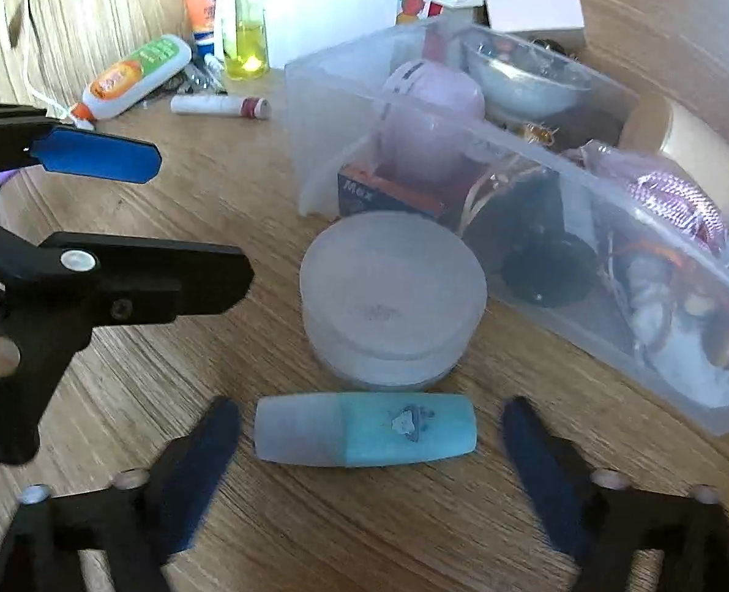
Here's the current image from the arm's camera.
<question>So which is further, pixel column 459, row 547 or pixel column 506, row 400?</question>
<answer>My answer is pixel column 506, row 400.</answer>
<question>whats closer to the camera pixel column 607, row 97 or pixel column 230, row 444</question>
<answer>Pixel column 230, row 444 sits closer.</answer>
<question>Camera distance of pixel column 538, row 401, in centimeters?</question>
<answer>13.0 centimetres, roughly.</answer>
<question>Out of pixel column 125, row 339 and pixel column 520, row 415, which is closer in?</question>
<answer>Pixel column 520, row 415 is in front.</answer>
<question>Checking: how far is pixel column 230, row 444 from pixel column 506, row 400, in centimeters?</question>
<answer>Roughly 9.7 centimetres.</answer>
